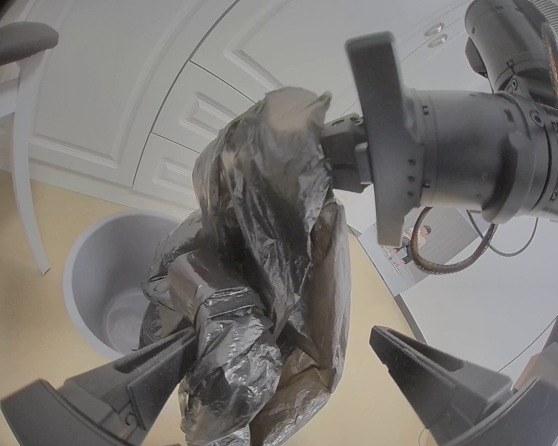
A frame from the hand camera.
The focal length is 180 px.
**Question:** What depth does the camera see the spot at [121, 229] at in inches? Answer in a sentence.
**Answer:** It's about 9.0 inches away.

**Question:** So which is further, the spot at [202, 107] or the spot at [379, 315]? Answer in a sentence.
**Answer:** The farther one is the spot at [379, 315].

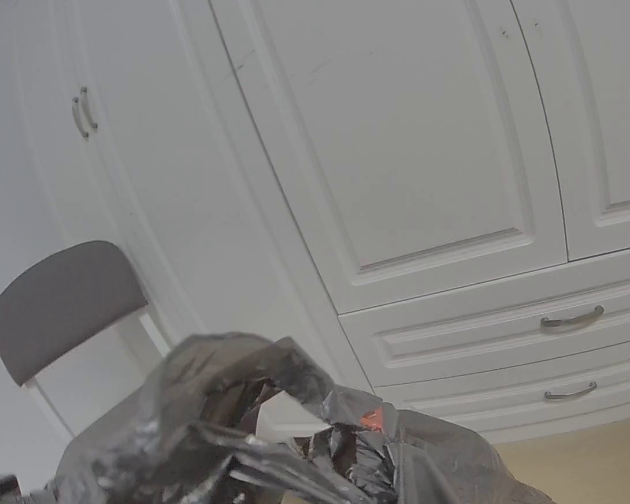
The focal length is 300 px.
**Question:** What depth does the camera see the spot at [441, 85] at in inches? Answer in a sentence.
**Answer:** It's about 13.7 inches away.

**Question:** So which is further, the spot at [176, 308] or the spot at [486, 233]? Answer in a sentence.
**Answer:** The farther one is the spot at [176, 308].

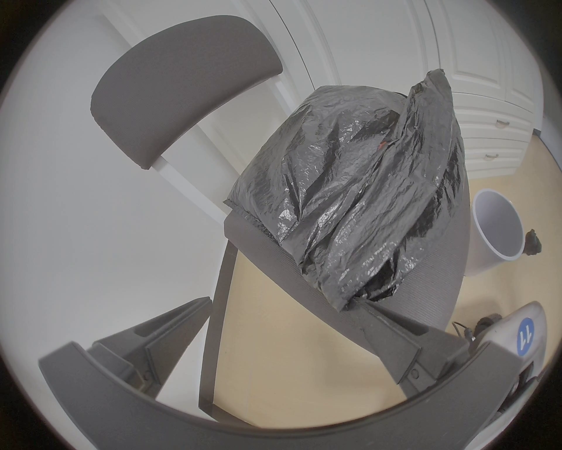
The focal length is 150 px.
**Question:** What depth does the camera see the spot at [263, 200] at in inches? Answer in a sentence.
**Answer:** It's about 7.9 inches away.

**Question:** So which is further, the spot at [204, 354] or the spot at [304, 172]? Answer in a sentence.
**Answer:** The farther one is the spot at [204, 354].

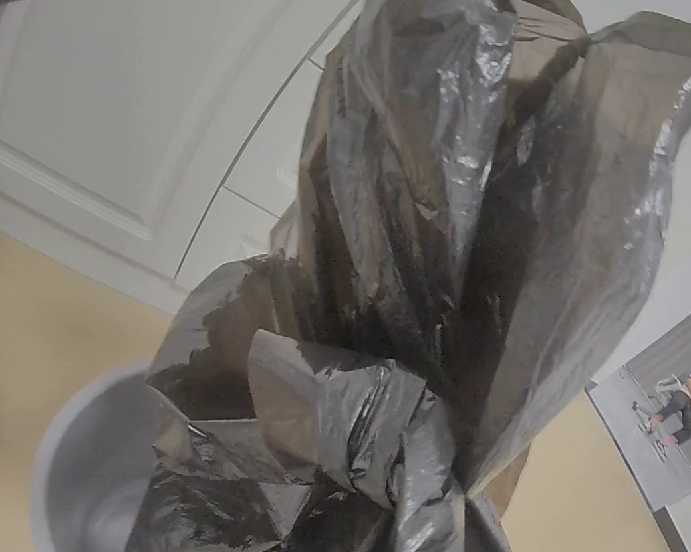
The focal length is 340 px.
**Question:** What depth does the camera see the spot at [206, 253] at in inches? Answer in a sentence.
**Answer:** It's about 19.8 inches away.

**Question:** So which is further, the spot at [161, 329] or the spot at [603, 515]? Answer in a sentence.
**Answer:** The farther one is the spot at [603, 515].

